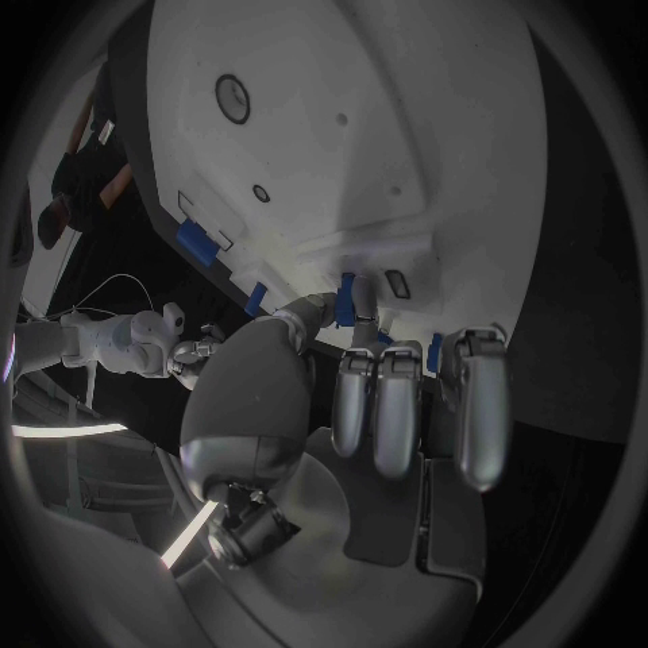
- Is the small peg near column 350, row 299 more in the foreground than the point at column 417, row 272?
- no
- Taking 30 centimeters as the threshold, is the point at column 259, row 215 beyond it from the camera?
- no
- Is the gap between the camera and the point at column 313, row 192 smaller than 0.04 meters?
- no
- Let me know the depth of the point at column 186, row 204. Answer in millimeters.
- 127 millimeters
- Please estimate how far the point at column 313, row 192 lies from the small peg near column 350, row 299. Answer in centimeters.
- 6.0 centimeters
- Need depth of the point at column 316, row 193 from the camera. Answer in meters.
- 0.083 meters
